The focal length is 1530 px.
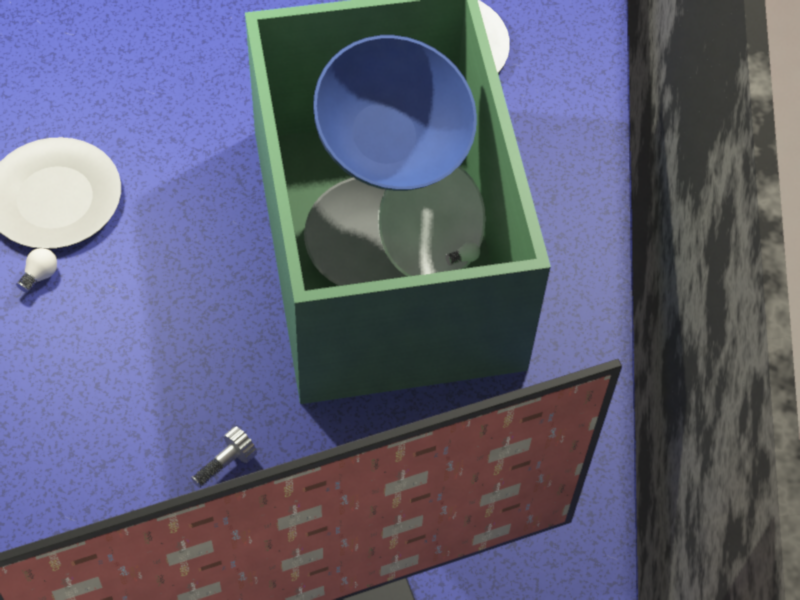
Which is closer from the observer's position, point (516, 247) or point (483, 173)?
point (516, 247)

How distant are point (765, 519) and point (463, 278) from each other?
43.8cm

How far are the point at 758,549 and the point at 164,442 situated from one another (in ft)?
2.308

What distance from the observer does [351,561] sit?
1358 millimetres

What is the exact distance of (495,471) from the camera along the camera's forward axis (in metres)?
1.300

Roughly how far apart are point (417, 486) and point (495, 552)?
378 mm

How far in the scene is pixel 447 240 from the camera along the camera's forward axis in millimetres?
1766

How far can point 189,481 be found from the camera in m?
1.648

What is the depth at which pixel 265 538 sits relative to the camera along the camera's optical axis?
49.03 inches

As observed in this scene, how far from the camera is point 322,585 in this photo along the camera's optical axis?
1.383 metres

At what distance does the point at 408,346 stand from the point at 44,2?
0.733 meters

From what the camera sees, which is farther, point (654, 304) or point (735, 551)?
point (654, 304)

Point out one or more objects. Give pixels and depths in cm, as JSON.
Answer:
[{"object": "bolt", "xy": [225, 457], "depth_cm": 163.5}, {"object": "bulb", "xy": [37, 268], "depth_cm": 174.6}]

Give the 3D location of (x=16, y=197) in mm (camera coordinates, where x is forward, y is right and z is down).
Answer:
(1825, -457, -122)

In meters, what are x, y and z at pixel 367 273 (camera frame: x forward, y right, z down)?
(1.782, -0.038, -0.031)

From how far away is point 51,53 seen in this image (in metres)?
1.945

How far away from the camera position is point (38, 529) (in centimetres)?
161.5

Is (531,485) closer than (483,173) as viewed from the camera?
Yes
